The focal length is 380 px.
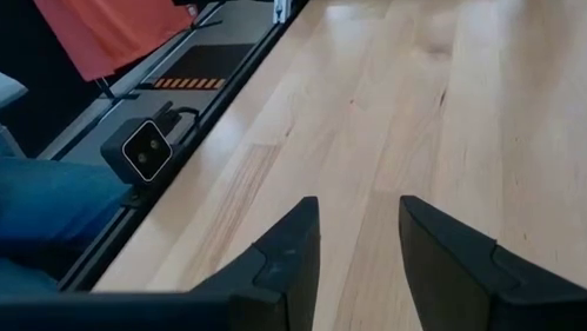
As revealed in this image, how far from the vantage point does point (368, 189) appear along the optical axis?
299mm

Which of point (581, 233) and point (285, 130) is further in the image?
point (285, 130)

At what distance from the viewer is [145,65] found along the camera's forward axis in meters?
2.670

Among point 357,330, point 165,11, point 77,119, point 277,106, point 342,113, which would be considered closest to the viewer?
point 357,330

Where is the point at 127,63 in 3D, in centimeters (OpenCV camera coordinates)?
(-102.4, -63.7, 244.2)

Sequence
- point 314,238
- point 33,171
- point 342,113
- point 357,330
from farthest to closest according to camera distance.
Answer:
1. point 33,171
2. point 342,113
3. point 357,330
4. point 314,238

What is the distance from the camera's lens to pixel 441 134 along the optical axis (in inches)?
12.68

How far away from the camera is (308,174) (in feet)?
1.073

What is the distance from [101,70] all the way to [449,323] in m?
2.672

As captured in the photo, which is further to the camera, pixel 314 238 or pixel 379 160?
pixel 379 160

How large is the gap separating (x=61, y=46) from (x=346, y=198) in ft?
8.129

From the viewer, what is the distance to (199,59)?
2489 mm

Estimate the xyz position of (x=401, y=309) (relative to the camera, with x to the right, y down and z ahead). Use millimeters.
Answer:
(64, 85, 226)

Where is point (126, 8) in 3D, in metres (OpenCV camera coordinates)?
(-1.013, -0.955, 2.383)

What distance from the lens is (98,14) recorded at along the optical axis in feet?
7.332

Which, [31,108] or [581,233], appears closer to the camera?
[581,233]

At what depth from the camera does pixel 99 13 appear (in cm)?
224.0

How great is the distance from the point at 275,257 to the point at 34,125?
8.232 ft

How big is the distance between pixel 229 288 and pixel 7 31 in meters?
2.489

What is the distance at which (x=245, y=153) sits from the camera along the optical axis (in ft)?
1.215

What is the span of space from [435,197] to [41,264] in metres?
0.861

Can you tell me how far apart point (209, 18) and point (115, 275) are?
120.35 inches

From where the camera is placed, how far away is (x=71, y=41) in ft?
7.461
